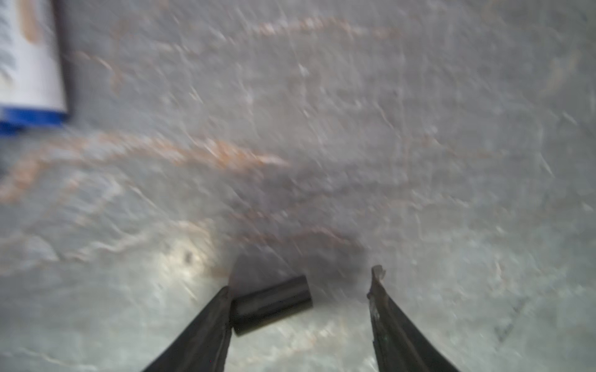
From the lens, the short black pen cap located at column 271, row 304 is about 10 cm away.
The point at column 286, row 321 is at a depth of 10 cm.
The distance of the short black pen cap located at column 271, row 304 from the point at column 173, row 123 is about 8 cm.
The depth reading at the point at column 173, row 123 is 8 cm.
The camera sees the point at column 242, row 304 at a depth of 9 cm.
